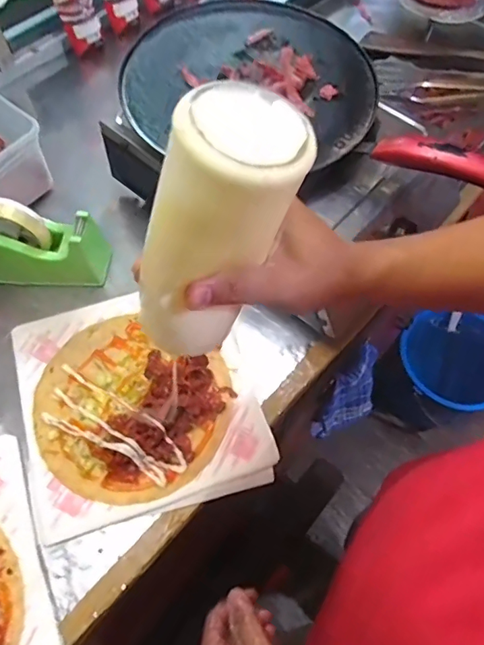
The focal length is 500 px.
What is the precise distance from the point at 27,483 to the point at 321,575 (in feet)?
3.551

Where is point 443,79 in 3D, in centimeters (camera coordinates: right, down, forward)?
(27.5, -33.2, 67.4)

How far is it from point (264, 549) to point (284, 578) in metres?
0.089

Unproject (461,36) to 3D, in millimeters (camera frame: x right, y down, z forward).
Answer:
(354, -462, 799)

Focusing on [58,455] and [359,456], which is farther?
[359,456]

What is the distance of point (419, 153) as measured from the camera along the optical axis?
1.614 feet

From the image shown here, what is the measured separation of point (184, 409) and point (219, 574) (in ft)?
3.062

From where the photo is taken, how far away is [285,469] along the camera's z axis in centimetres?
141.8

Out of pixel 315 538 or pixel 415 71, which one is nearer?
pixel 415 71

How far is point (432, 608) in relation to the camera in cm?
30.8

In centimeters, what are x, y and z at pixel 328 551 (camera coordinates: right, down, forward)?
(23.8, 63.1, 136.1)

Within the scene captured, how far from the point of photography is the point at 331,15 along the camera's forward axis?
821 millimetres

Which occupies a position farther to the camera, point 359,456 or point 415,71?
point 359,456

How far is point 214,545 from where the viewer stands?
1.309m

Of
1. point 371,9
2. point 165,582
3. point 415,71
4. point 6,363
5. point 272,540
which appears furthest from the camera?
point 272,540

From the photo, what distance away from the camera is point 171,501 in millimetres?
504

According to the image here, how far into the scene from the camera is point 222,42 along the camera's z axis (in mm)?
609

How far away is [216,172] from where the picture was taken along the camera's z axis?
215 millimetres

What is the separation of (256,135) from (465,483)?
269mm

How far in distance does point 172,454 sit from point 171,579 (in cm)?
88.6

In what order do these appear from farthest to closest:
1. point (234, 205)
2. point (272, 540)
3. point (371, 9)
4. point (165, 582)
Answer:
point (272, 540)
point (165, 582)
point (371, 9)
point (234, 205)

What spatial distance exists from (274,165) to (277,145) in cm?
1.4

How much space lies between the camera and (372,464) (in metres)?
1.454
